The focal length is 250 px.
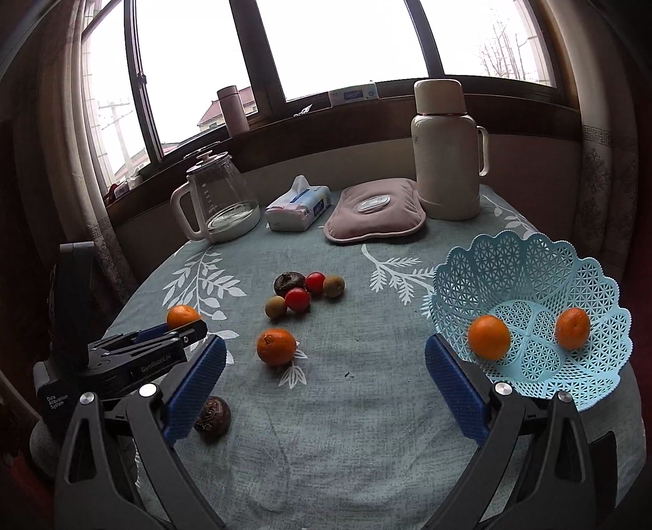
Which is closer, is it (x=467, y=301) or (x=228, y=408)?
(x=228, y=408)

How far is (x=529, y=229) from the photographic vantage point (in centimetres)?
30.1

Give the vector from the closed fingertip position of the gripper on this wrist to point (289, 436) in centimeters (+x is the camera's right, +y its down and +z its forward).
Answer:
(-2.9, 10.3, 4.4)

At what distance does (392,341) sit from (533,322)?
156 millimetres

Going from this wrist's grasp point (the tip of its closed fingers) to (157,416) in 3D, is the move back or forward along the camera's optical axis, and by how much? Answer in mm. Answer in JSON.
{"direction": "back", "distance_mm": 72}

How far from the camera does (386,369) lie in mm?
210

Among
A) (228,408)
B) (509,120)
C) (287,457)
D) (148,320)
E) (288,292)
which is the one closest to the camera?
(287,457)

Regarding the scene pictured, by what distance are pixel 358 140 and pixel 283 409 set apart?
2.048 feet

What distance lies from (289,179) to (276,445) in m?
0.654

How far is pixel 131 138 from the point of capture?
2.484 ft

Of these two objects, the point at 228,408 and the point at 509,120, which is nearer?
the point at 228,408

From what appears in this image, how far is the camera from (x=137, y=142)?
0.767 m

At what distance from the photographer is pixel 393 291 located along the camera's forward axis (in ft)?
0.945

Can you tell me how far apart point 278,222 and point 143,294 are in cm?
32.9

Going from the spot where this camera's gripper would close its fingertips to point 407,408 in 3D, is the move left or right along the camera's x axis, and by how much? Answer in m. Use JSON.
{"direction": "right", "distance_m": 0.067}

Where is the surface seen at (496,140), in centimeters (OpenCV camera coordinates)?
(49.1, -35.9, 51.5)

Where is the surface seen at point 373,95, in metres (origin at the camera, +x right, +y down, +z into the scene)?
(0.128, -0.440, 0.523)

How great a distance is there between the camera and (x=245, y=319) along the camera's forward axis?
0.314m

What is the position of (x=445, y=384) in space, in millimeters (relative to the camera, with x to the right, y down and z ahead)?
(51, 49, 88)

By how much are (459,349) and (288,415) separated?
157 mm

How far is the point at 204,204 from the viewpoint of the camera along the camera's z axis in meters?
0.523

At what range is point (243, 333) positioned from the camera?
292mm

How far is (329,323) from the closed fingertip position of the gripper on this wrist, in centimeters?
14.8

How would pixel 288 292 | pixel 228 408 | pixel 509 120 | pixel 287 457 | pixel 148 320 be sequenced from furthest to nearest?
pixel 509 120, pixel 148 320, pixel 288 292, pixel 228 408, pixel 287 457

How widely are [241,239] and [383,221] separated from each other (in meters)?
0.316

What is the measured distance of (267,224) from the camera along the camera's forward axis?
1.867ft

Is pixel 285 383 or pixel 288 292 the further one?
pixel 288 292
